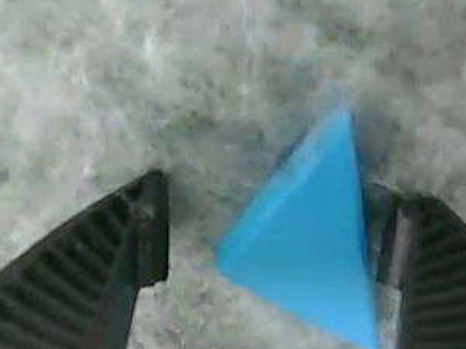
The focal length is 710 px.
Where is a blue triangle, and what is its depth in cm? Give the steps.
Pixel: (312, 215)
Edges: (216, 250), (368, 229)
Size in pixels = sqrt((368 - 216)**2 + (250 - 229)**2) = 153 px
Physical size ~ 2.6 cm
Distance from the camera = focal length * physical size / size in pixels = 710 * 2.6 / 153 = 12.1 cm
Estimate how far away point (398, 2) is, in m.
0.107
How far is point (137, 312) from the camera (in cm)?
13.1
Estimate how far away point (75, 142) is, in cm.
11.9
